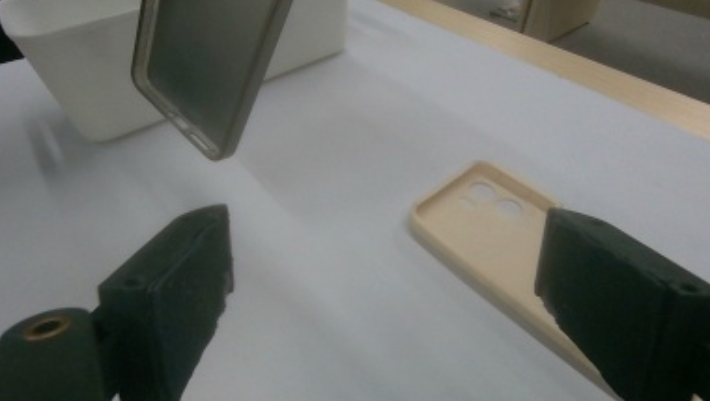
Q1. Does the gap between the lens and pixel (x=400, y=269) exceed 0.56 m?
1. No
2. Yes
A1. 1

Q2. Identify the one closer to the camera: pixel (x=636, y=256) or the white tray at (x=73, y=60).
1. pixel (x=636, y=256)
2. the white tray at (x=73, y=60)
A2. 1

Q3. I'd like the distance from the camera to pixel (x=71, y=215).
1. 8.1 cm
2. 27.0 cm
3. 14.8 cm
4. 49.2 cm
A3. 2

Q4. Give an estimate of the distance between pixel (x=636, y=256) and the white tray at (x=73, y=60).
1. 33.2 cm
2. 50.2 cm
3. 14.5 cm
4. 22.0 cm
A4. 1

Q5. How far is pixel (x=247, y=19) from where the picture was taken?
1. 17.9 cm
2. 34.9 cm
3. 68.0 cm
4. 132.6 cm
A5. 1

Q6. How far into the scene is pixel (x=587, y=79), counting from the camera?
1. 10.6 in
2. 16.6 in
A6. 2

